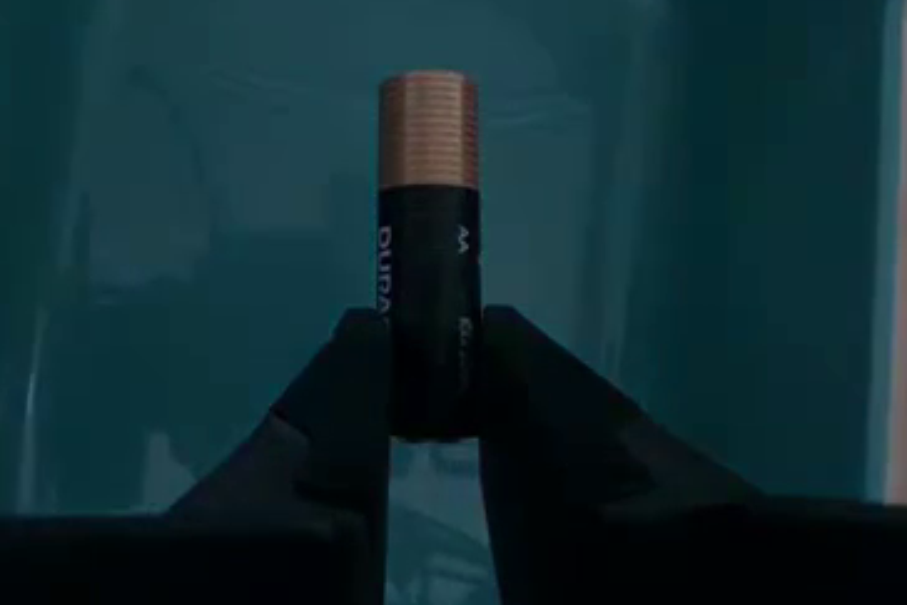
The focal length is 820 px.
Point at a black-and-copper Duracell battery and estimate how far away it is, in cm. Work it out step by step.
Pixel: (424, 292)
Opposite edges: (428, 73), (428, 439)
Apparent span = 439 - 73 = 366 px
Actual span: about 4.8 cm
Distance from the camera = focal length * actual span / apparent span = 820 * 4.8 / 366 = 10.8 cm
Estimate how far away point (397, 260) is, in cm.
10.4
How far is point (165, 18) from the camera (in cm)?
15.6
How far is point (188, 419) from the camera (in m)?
0.15
